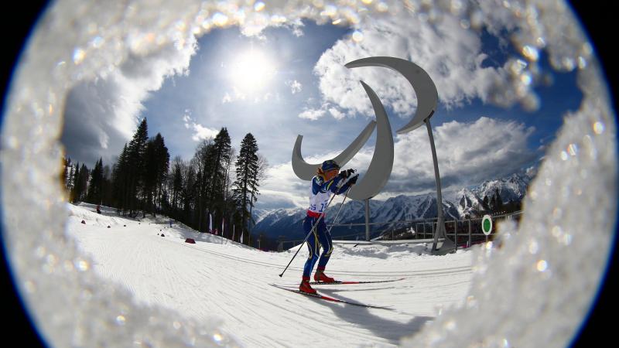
Compute the depth of the skier at x=312, y=216 in camera coordinates. Report lengths in cm. Just the number.

400

What's the biggest dimension of the skier at x=312, y=216 (cm)? Just the number.

175

